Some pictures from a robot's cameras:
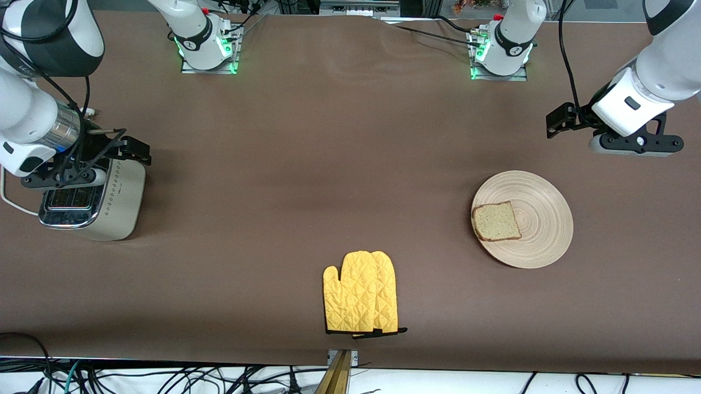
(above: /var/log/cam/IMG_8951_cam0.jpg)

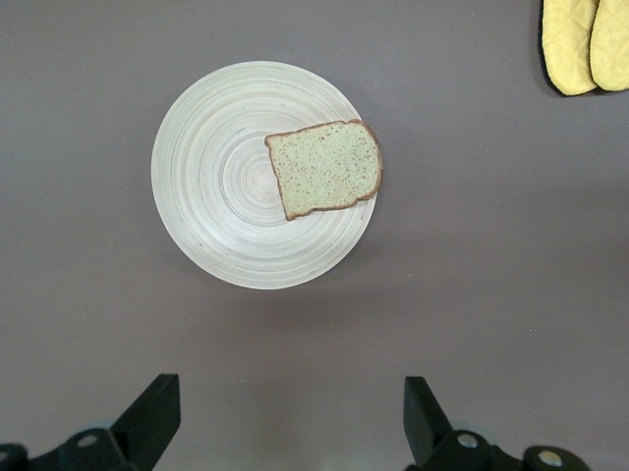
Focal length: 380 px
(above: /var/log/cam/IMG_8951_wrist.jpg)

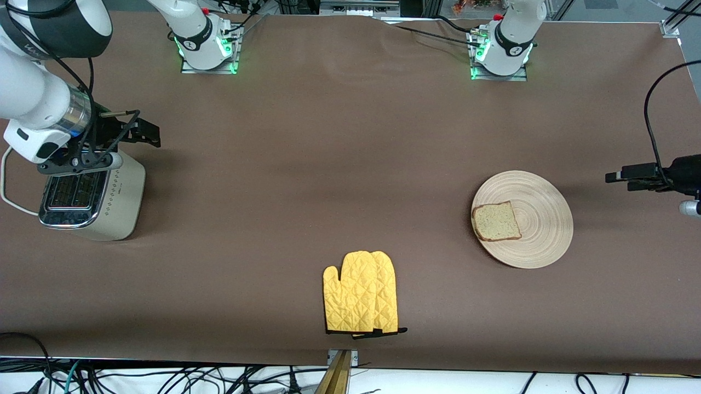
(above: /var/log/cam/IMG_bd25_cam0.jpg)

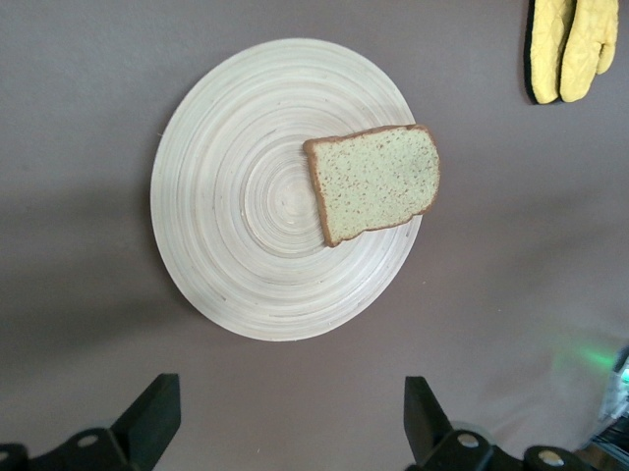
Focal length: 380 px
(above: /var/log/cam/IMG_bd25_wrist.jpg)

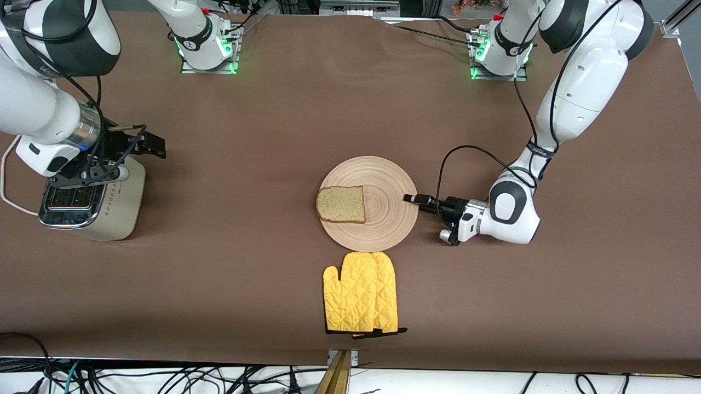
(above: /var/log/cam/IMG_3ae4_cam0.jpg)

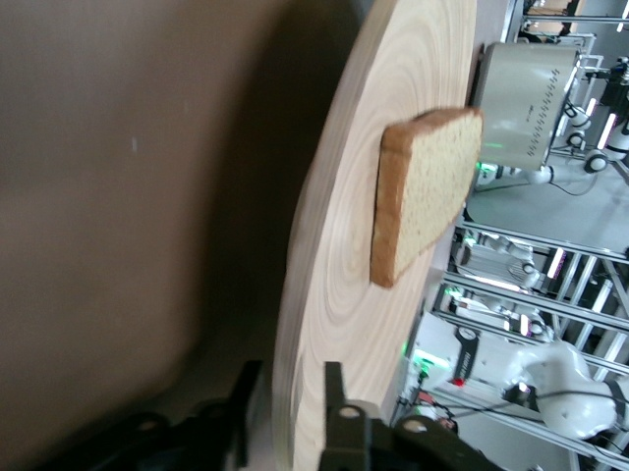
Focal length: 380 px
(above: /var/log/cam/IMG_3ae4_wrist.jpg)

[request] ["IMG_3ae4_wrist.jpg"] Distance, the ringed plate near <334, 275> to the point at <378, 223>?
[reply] It's about 2.0 inches.
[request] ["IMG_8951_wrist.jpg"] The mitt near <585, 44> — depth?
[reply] Its depth is about 18.8 inches.
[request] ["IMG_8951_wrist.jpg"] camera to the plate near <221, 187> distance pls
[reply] Approximately 20.9 inches.
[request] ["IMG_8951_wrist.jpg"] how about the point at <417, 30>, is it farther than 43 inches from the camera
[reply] No
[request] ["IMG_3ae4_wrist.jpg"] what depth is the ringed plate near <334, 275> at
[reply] Roughly 7.6 inches from the viewpoint.
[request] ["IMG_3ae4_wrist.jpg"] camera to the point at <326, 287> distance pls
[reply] I'd say 7.5 inches.
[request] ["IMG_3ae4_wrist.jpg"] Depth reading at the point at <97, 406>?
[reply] Approximately 3.9 inches.
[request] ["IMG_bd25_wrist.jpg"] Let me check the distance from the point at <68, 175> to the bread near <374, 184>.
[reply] ~11.2 inches
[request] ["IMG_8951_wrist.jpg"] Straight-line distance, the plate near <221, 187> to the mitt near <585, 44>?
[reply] The distance is about 19.9 inches.
